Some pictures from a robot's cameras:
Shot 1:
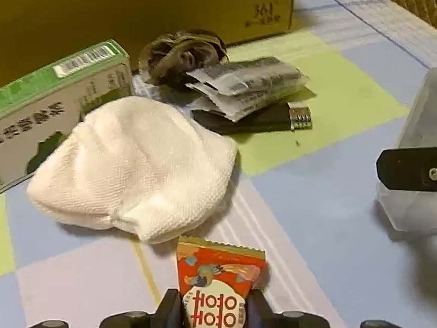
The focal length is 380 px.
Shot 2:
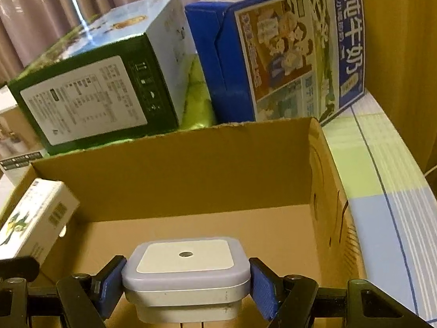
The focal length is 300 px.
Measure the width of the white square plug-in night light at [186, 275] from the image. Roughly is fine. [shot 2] About 5 cm.
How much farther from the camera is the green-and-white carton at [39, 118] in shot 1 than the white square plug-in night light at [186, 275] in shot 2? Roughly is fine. 9 cm.
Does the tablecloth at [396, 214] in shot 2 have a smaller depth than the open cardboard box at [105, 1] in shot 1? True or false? False.
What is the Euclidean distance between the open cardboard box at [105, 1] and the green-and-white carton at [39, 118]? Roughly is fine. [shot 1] About 10 cm.
